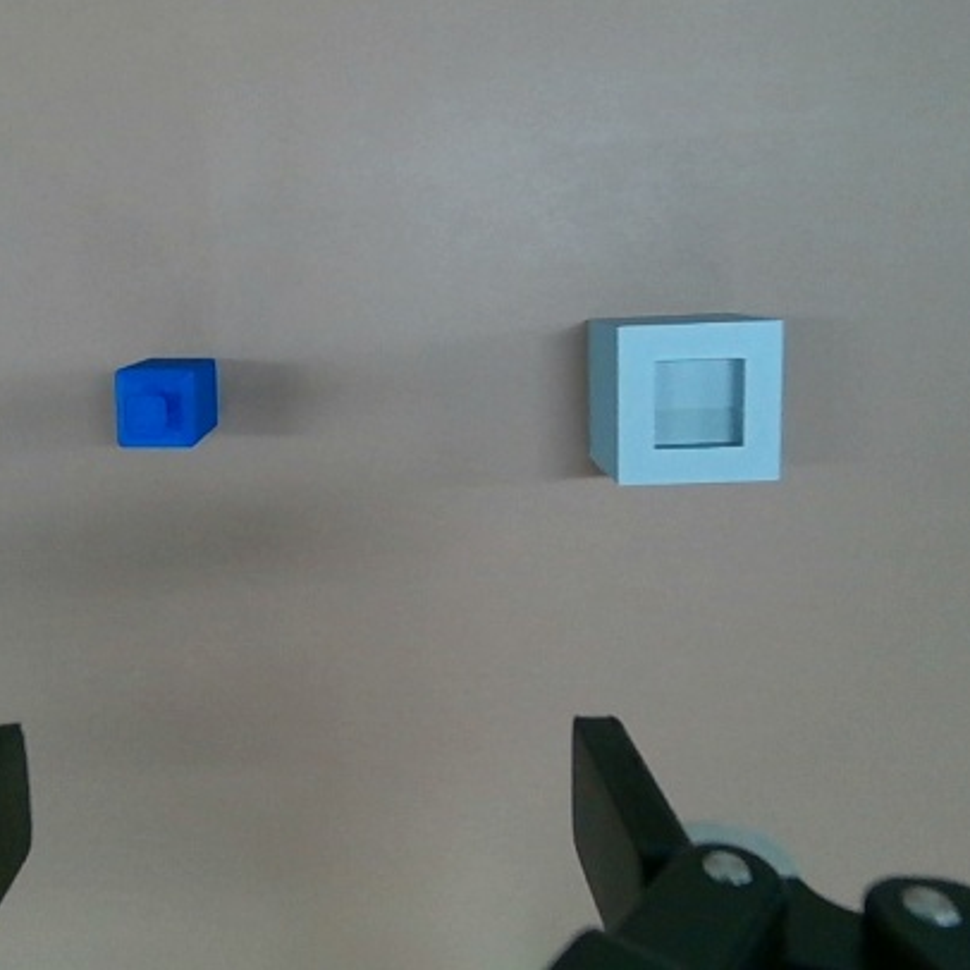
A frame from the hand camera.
Question: If this photo were flipped top-to-bottom, would the cube at (686, 402) be to the right or left of the block at (166, 402)?
Answer: right

Question: On which side of the cube at (686, 402), right or left as the camera sees it, should a brace go so it doesn't tip when the gripper pushes it sideways?
Answer: right

